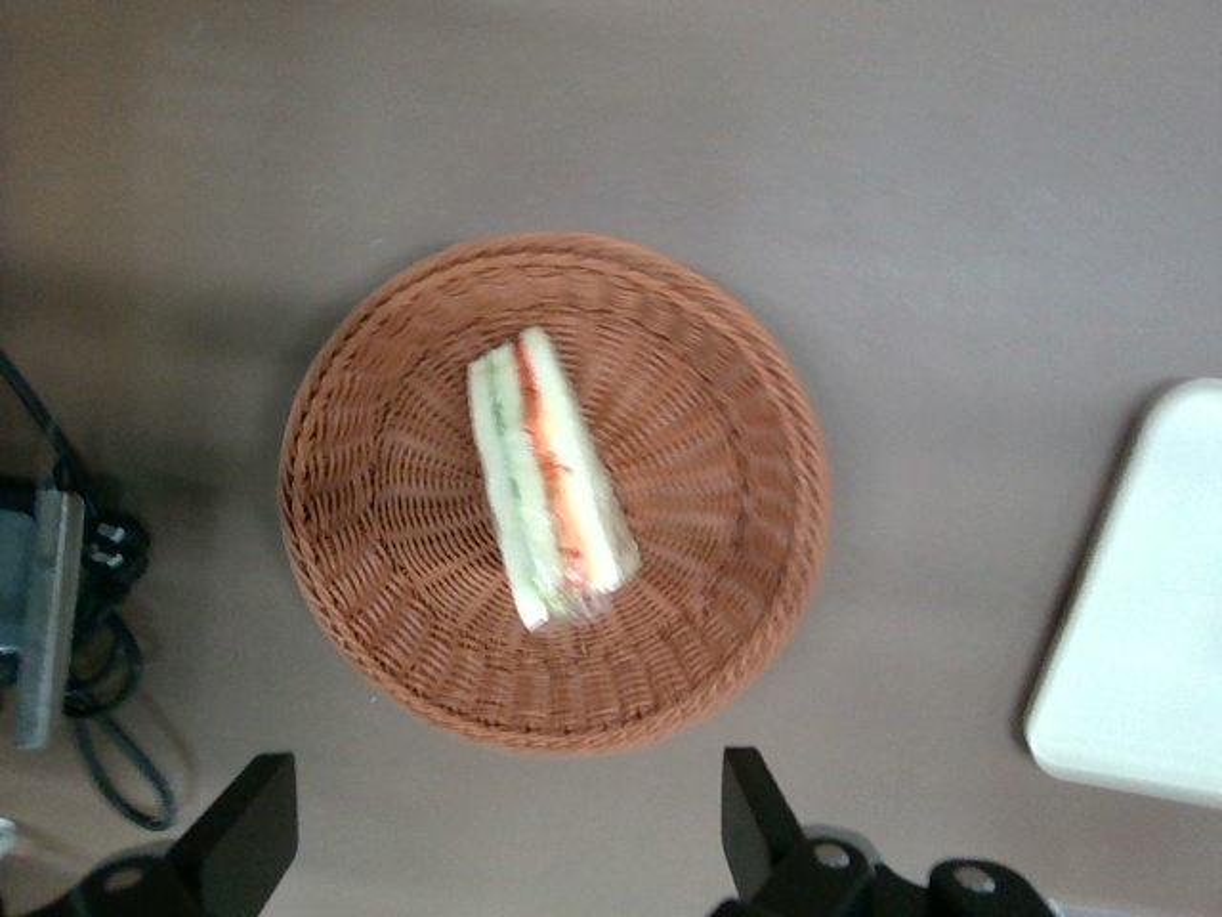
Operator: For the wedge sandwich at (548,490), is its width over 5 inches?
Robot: no
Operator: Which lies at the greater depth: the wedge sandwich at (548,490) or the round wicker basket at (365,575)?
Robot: I'd go with the round wicker basket.
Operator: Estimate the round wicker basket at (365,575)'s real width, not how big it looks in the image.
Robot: It measures about 291 millimetres.
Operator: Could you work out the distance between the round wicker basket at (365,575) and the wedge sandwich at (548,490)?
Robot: It's about 153 millimetres.
